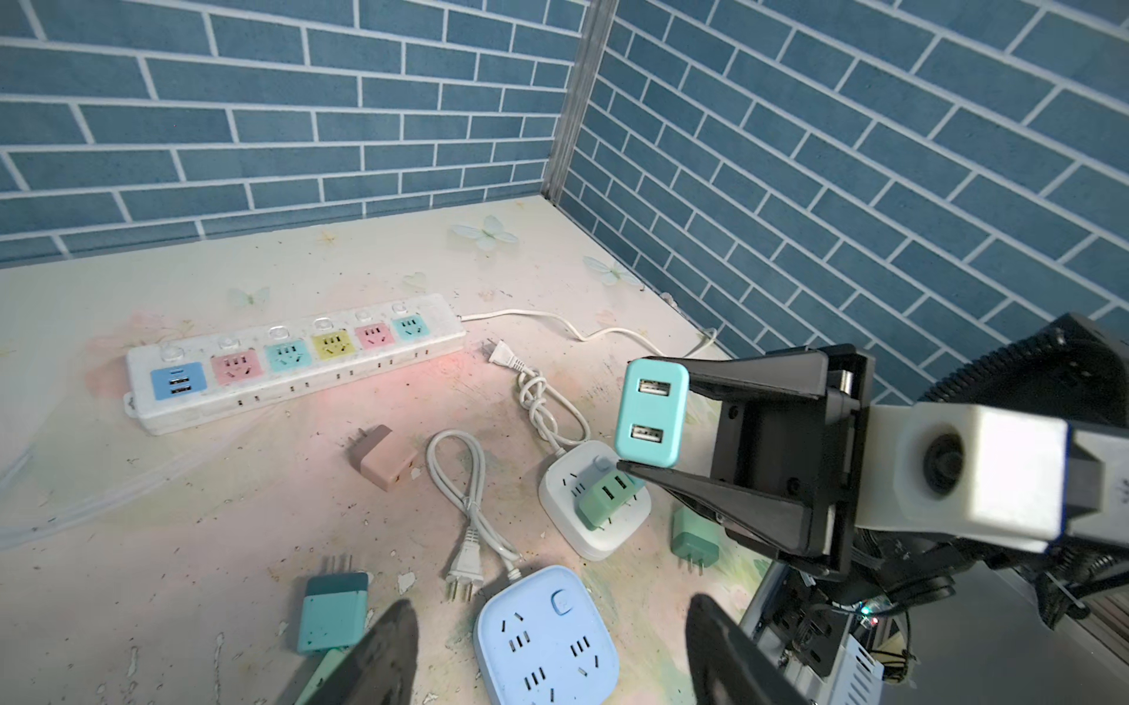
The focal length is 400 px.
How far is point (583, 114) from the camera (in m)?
0.779
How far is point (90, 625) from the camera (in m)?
0.257
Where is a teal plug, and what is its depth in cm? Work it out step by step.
Pixel: (651, 411)
Opposite edges: (620, 408), (684, 417)
Size in pixels = √((684 - 620)² + (417 - 408)²) = 65 px
Actual size ≈ 2.7 cm
Depth = focal length × actual size / size in pixels = 400 × 2.7 / 65 = 16.6 cm
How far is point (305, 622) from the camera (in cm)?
27.2
